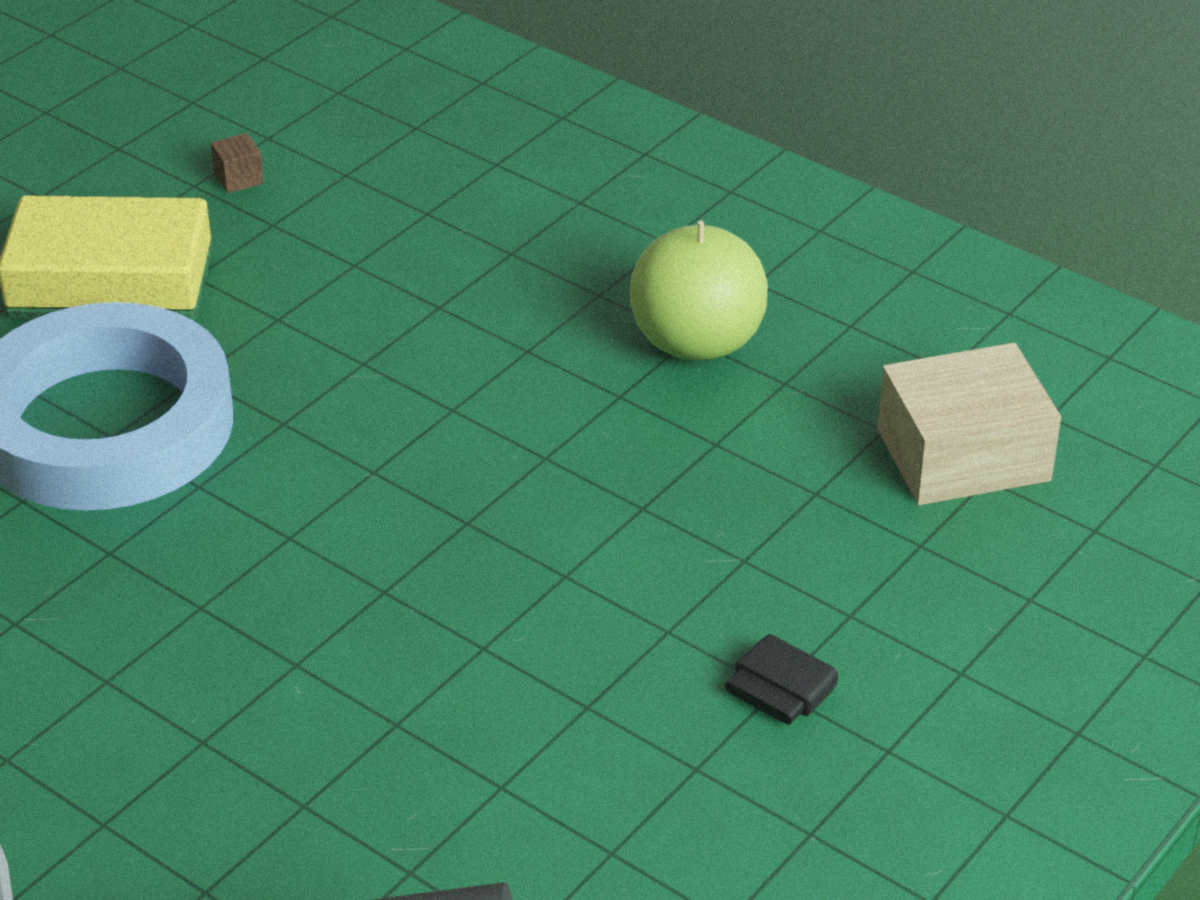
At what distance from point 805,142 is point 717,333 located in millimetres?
410

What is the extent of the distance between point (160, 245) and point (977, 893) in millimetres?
484

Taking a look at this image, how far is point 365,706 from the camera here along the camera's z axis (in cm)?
101.4

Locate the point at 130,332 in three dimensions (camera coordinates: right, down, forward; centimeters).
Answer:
(-20.6, -5.2, 115.5)

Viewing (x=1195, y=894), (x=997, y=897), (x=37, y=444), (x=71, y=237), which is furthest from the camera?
(x=1195, y=894)

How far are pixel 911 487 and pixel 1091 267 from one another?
0.380 meters

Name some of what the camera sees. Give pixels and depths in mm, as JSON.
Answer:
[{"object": "sponge", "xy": [105, 254], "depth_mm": 1184}]

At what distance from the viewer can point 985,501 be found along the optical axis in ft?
3.621

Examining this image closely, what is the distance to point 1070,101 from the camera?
4.560 ft

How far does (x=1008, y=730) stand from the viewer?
1.005 metres

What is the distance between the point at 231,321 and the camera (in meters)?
1.196

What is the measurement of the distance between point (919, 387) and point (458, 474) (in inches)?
7.79

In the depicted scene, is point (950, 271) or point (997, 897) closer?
point (997, 897)

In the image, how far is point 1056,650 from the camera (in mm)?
1038

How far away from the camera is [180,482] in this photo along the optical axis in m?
1.109

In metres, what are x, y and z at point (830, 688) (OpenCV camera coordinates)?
(0.089, 0.092, 1.014)

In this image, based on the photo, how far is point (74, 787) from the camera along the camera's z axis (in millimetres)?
983

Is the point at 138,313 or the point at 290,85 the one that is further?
the point at 290,85
